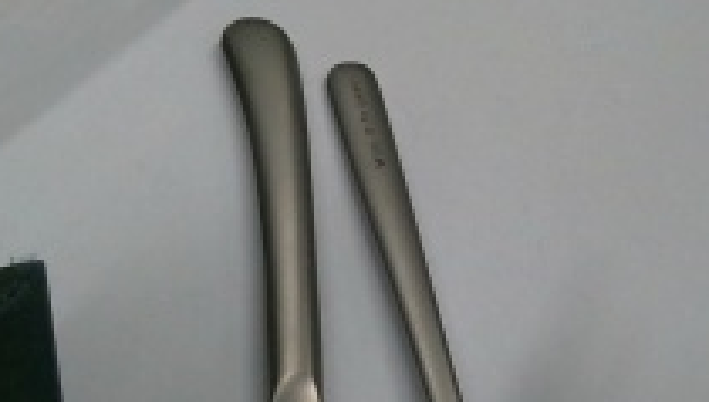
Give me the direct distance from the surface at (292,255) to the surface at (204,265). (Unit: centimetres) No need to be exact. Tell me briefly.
The 3D distance between the surface at (292,255) and the surface at (204,265) comes to 2 centimetres.
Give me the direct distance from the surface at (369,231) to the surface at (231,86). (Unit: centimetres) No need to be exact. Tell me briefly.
The 3D distance between the surface at (369,231) and the surface at (231,86) comes to 6 centimetres.
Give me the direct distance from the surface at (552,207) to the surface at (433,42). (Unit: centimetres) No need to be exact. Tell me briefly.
The 3D distance between the surface at (552,207) and the surface at (433,42) comes to 6 centimetres.
